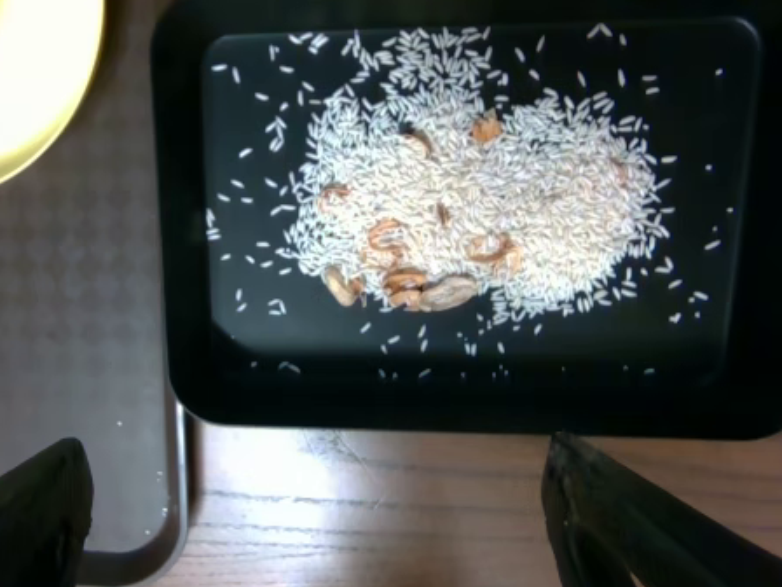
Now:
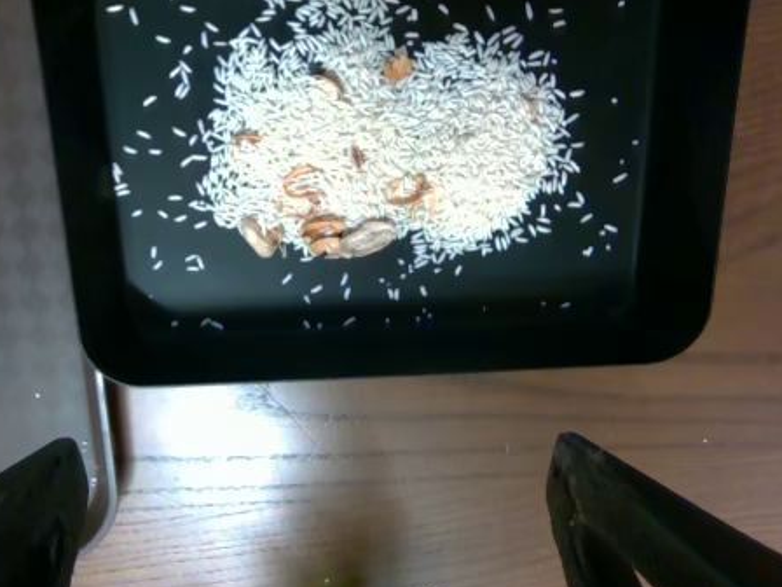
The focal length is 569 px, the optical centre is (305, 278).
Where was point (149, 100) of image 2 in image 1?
[245, 152]
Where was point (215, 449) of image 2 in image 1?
[283, 490]
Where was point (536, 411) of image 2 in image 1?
hidden
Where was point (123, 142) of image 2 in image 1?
[217, 190]
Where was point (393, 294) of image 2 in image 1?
[470, 349]
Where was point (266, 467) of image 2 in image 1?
[332, 511]
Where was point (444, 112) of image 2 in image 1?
[530, 174]
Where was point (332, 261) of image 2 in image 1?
[411, 313]
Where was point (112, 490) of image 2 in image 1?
[183, 521]
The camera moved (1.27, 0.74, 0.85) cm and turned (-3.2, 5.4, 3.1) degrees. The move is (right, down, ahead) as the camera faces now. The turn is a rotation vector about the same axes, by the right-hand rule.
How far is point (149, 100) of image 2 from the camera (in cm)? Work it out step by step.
Match in image 1: (245, 152)
Lens distortion: small
Without the rotation = (245, 152) rotated by (3.2, -5.4, -3.1) degrees = (181, 121)
Parallax in x = 181 - 149 = 32 px
Pixels from centre = 181 - 305 = -124 px
Depth = (focal length * move right - pixels from centre * move ahead) / parallax = (569 * 1.27 - (-124) * 0.85) / 32 = (722.63 - (-105.4)) / 32 = 828.03 / 32 = 25.9 cm
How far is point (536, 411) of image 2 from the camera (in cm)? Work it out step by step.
Match in image 1: hidden, so can't triangulate
Depth by eye: about 29.5 cm
